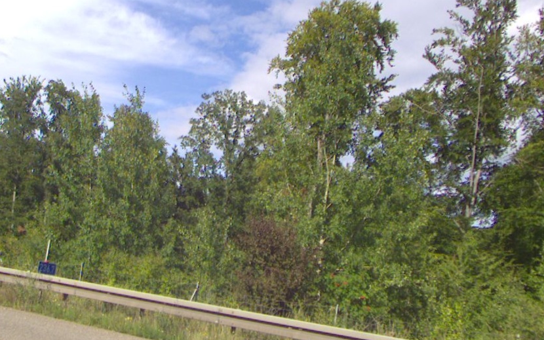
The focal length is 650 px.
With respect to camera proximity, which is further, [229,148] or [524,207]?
[229,148]

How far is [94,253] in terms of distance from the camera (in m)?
27.0

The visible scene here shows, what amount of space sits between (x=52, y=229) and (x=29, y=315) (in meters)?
19.4

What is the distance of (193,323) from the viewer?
38.6ft

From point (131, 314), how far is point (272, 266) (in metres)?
7.21

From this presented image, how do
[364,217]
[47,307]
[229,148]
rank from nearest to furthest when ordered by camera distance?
[47,307]
[364,217]
[229,148]

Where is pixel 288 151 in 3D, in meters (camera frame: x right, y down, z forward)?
(0.47, -0.58, 22.69)

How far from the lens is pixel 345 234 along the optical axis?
2405cm

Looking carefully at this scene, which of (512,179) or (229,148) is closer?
(512,179)

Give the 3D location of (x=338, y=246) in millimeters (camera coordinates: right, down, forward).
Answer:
(2274, 2603, 23222)

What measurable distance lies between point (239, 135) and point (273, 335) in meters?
64.8

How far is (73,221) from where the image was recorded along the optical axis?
27764 millimetres

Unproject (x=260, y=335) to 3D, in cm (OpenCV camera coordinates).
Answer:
(-19, 274, 1109)

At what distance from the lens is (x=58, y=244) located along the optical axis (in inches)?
1111

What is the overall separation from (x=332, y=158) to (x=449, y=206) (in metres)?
40.9

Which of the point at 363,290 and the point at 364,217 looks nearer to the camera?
the point at 363,290

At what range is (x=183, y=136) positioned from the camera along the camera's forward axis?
74770mm

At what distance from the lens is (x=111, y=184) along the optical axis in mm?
27523

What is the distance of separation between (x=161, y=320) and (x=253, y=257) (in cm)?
881

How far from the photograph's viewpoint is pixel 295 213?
70.3 feet

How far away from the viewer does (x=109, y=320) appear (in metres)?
11.7

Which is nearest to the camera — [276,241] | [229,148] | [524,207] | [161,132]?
[276,241]

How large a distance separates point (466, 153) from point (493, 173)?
3.41m
